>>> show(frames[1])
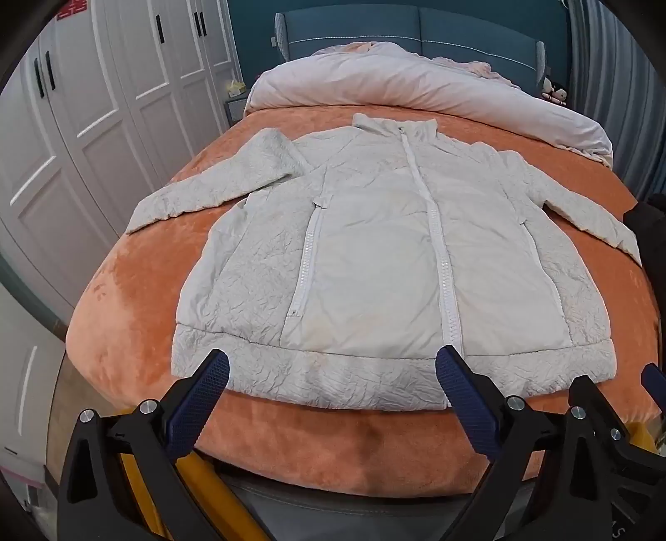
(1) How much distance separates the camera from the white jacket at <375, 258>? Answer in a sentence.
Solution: I'd estimate 276 millimetres.
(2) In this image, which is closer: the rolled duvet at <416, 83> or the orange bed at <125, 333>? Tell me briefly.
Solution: The orange bed, I think.
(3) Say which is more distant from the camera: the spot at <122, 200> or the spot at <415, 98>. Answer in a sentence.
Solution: The spot at <122, 200> is the more distant one.
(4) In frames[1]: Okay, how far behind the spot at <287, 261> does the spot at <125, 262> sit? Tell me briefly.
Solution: About 71 millimetres further away.
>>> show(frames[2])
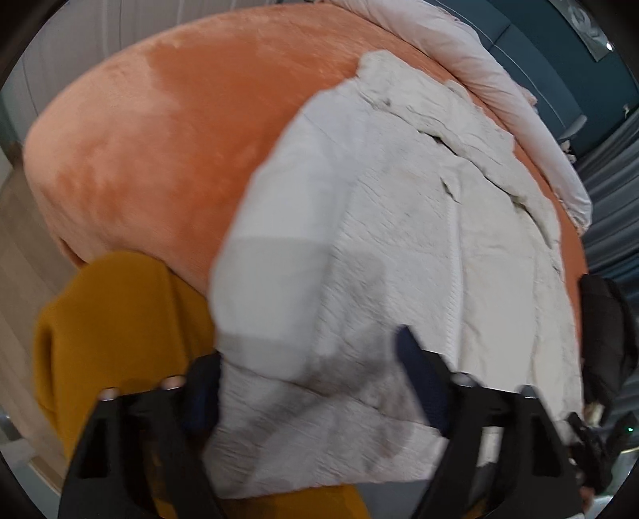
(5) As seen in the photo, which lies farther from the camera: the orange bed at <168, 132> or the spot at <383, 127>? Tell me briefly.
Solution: The spot at <383, 127>, I'd say.
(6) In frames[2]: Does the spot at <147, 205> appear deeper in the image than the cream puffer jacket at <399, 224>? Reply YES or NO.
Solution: NO
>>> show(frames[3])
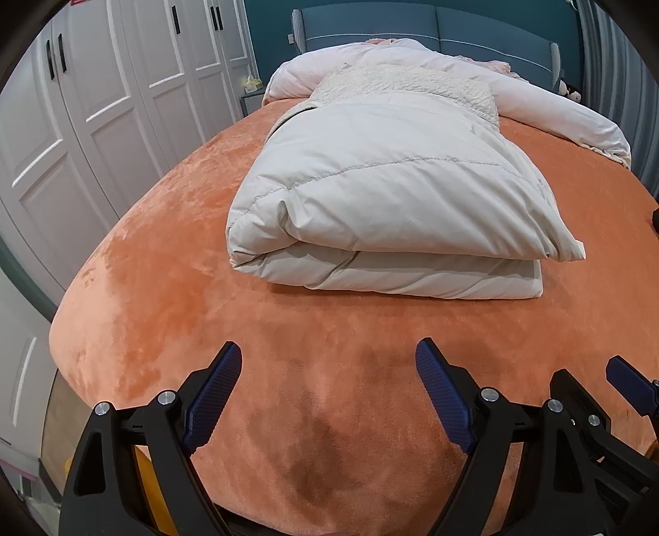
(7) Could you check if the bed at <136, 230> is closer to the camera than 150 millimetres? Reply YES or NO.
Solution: NO
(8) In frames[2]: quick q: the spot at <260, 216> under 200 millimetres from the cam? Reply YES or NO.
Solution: YES
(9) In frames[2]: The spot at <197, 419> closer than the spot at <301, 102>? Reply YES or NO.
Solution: YES
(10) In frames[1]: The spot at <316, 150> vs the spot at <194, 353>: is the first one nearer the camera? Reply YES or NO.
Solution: NO
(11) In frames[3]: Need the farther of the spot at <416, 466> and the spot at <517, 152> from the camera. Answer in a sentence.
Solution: That's the spot at <517, 152>.
